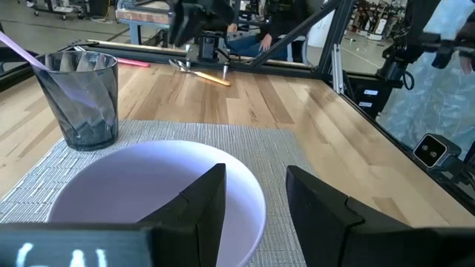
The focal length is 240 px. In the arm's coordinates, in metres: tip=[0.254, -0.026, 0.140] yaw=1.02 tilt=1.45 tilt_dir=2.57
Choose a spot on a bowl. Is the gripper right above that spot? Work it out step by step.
Bowl: at (136, 179)
Going straight down, the gripper lands: below the picture
Error right in the picture ~ -0.100 m
Error up in the picture ~ 0.097 m
Picture right, in the arm's axes = (cos(yaw), sin(yaw)) = (cos(1.02), sin(1.02)) = (0.523, 0.852)
Picture up, in the arm's axes = (-sin(yaw), cos(yaw)) = (-0.852, 0.523)
Move = error right * picture right + error up * picture up = -0.100 * (0.523, 0.852) + 0.097 * (-0.852, 0.523) = (-0.135, -0.034) m
Goal = tip + move = (0.254, -0.026) + (-0.135, -0.034) = (0.119, -0.060) m
Length of the move = sqrt((-0.135)**2 + (-0.034)**2) = 0.139 m
Lined up (within 0.02 m)? 0.139 >= 0.02, so no
